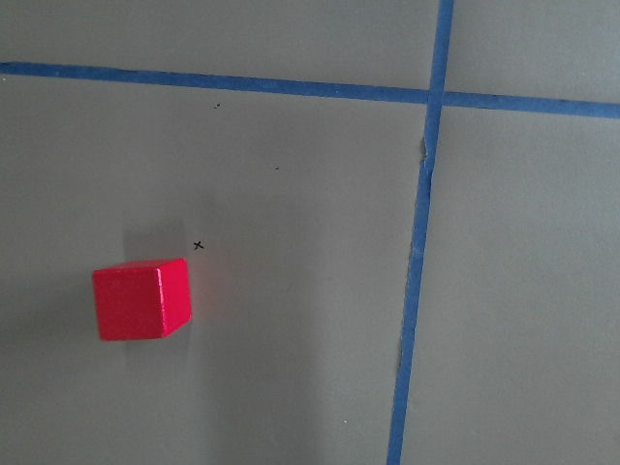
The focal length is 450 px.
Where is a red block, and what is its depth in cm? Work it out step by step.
Position in the image: (140, 295)
Opposite edges: (96, 304), (189, 295)
Size in the image = √((189 − 96)² + (304 − 295)²) = 93 px
Real size ≈ 6.5 cm
Distance = focal length × real size / size in the image = 450 × 6.5 / 93 = 31.5 cm
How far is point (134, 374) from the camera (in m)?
0.359
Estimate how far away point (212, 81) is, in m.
0.335
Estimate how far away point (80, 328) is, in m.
0.361
